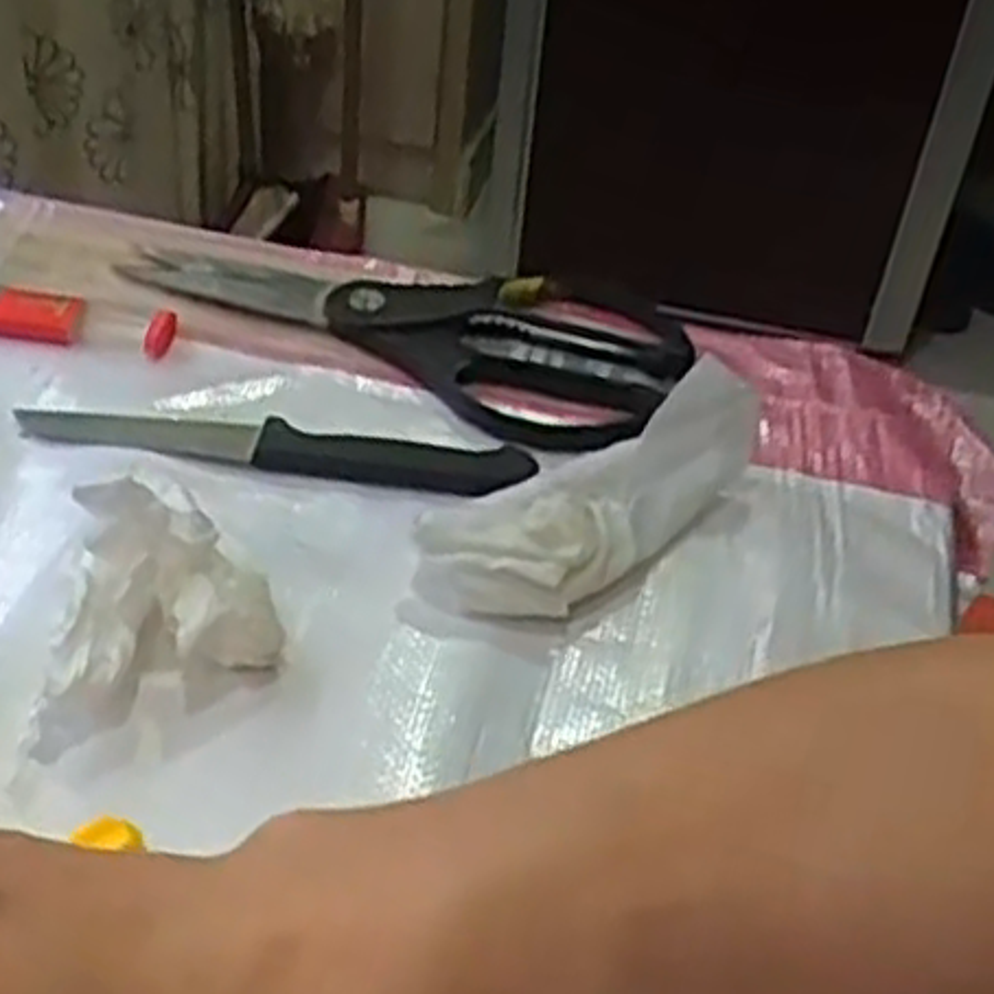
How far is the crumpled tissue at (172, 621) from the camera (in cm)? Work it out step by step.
Edge pixels: (119, 477), (119, 725)
Real size parallel to the image plane ≈ 6.8 cm
Apparent size = 725 - 477 = 248 px
Focal length ≈ 1360 px
Depth = focal length × real size / apparent size = 1360 × 6.8 / 248 = 37.3 cm
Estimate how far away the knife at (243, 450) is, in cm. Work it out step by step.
Edge pixels: (15, 411), (534, 477)
Real size parallel to the image plane ≈ 17.5 cm
Apparent size = √((534 - 15)² + (477 - 411)²) = 523 px
Depth = focal length × real size / apparent size = 1360 × 17.5 / 523 = 45.5 cm
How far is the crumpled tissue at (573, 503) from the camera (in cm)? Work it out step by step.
Edge pixels: (418, 595), (759, 402)
Real size parallel to the image plane ≈ 12.1 cm
Apparent size = √((759 - 418)² + (595 - 402)²) = 392 px
Depth = focal length × real size / apparent size = 1360 × 12.1 / 392 = 42.0 cm
